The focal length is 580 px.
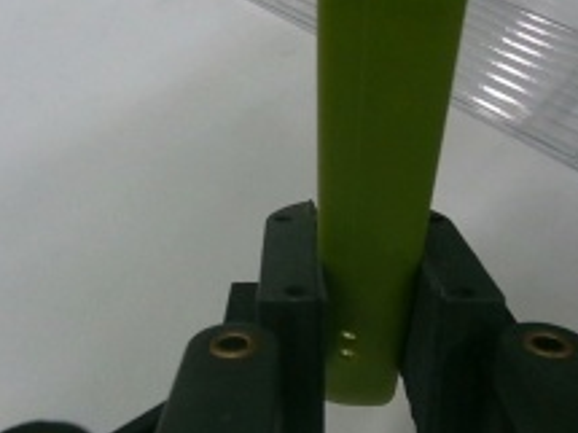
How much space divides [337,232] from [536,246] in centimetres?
15.7

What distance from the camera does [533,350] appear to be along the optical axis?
69mm

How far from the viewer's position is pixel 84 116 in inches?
10.08

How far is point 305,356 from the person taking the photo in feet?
0.26

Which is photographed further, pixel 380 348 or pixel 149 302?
pixel 149 302

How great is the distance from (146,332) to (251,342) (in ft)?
0.41

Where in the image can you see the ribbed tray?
[571, 38]

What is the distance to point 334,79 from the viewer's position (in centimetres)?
7.0

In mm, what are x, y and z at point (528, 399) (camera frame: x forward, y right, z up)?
(62, 26, -20)

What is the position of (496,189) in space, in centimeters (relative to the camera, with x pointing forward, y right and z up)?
(23.2, 8.4, 1.1)

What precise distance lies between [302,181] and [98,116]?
0.316ft

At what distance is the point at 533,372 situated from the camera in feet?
0.21

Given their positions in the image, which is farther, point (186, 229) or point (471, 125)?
point (471, 125)

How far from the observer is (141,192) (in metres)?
0.23

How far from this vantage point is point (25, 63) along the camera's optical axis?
0.28 meters

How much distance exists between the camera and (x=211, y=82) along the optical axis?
0.27m

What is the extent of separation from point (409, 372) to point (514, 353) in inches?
0.98

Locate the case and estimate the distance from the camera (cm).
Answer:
(391, 119), 7.1 cm

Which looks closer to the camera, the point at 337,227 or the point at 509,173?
the point at 337,227
